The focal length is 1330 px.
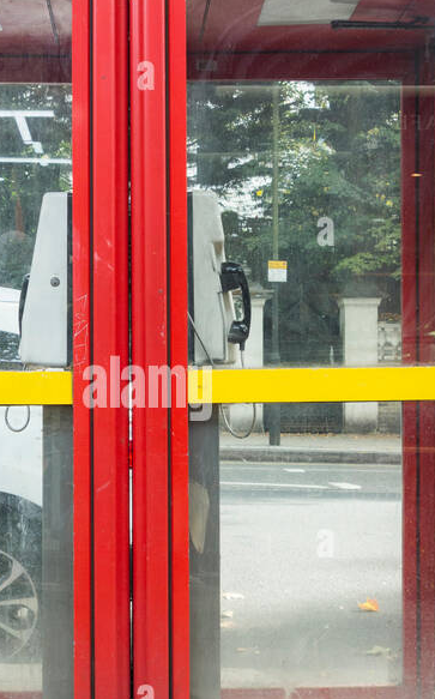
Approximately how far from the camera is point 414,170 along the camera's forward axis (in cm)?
442

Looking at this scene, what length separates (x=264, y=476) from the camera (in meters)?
4.14

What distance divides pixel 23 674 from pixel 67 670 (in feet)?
0.54

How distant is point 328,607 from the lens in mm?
4308

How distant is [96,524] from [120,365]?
49cm

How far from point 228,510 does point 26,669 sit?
2.67 ft

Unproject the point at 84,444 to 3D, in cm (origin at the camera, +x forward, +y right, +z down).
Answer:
(398, -40, 29)

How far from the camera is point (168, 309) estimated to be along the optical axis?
398 cm

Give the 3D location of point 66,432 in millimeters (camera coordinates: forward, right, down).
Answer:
(4059, -465, 254)

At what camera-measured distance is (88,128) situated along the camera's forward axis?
3998 millimetres

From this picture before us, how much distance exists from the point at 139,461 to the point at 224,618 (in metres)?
0.60

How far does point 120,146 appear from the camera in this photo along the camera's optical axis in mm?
4027

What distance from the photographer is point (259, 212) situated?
4199 mm

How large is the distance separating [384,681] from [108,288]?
5.11 feet

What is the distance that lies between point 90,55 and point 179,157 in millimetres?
402

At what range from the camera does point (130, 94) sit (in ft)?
13.2

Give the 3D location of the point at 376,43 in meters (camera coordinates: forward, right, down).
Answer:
(4.42, 0.51, -0.99)

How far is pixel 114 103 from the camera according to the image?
400 cm
